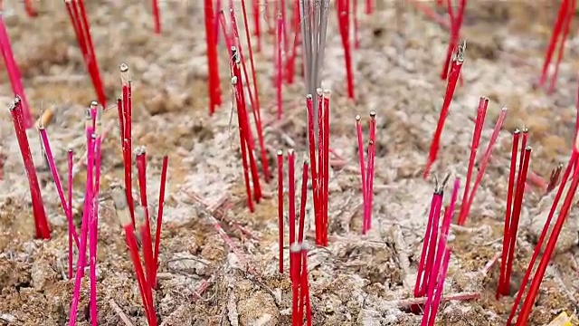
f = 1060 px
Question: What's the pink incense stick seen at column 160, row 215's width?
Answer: Approx. 0.3 cm

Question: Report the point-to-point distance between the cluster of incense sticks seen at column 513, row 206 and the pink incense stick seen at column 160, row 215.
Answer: Approx. 19.2 cm

